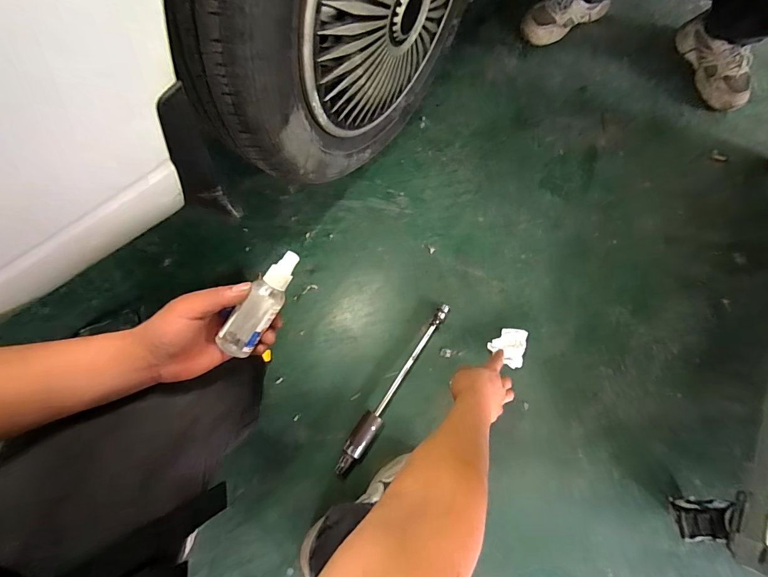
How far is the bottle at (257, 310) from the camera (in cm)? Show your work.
Opposite edges: (295, 253), (226, 354)
Actual span ≈ 13.9 cm
Span in the image = √((295 − 226)² + (354 − 253)²) = 122 px
Focal length ≈ 360 px
Distance from the camera = focal length × actual span / span in the image = 360 × 13.9 / 122 = 41.0 cm
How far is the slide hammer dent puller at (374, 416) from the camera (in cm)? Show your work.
Opposite edges: (445, 304), (337, 475)
Actual span ≈ 39.2 cm
Span in the image = √((445 − 337)² + (475 − 304)²) = 202 px
Distance from the camera = focal length × actual span / span in the image = 360 × 39.2 / 202 = 69.9 cm
